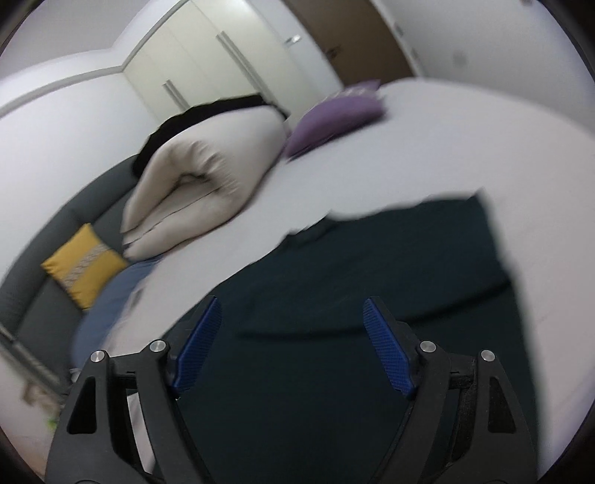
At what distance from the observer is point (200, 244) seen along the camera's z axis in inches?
31.61

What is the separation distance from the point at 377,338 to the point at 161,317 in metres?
0.630

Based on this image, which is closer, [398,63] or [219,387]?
[219,387]

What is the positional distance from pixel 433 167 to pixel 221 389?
1.587 ft

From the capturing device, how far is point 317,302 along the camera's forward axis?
0.278 m

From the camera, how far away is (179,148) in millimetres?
706

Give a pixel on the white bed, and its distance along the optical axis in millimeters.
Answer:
(464,134), 339 millimeters

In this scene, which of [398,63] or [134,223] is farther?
[398,63]

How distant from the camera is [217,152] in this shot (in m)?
0.701

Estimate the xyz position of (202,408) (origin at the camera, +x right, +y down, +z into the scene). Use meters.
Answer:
(-0.121, 0.228, 0.232)

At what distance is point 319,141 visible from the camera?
2.639 feet

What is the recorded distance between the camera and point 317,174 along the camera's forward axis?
2.082 ft

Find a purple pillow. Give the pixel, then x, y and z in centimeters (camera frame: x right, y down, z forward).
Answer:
[334, 115], at (15.7, -44.9, 73.5)

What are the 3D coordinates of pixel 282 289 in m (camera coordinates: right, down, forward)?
(-0.014, 0.073, 0.337)

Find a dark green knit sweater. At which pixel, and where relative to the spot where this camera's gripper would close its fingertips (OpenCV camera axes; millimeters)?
(384, 260), offset (111, -11, 132)

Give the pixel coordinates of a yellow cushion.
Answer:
[84,264]

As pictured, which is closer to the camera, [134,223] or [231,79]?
[134,223]

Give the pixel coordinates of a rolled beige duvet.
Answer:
(204,174)

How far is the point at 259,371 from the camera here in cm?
24.1

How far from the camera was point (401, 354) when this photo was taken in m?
0.069

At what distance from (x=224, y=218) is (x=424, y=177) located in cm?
66.2

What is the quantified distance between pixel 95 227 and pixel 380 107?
6.052 ft
